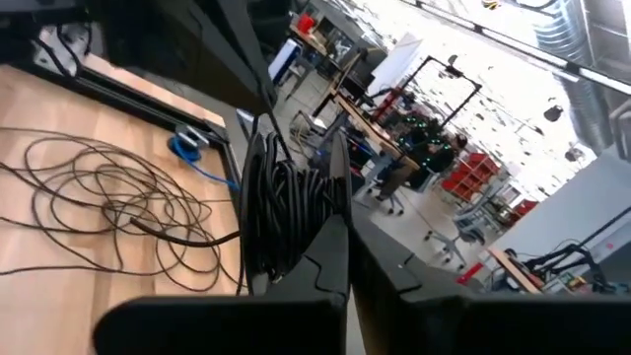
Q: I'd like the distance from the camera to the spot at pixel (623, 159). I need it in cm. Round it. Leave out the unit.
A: 385
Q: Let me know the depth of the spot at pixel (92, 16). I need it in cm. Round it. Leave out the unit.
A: 14
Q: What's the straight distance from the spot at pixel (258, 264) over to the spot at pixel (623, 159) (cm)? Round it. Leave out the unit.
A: 534
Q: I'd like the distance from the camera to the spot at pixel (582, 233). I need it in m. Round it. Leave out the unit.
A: 3.85
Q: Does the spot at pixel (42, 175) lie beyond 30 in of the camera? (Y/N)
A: N.
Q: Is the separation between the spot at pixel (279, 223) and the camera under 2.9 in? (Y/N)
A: N.
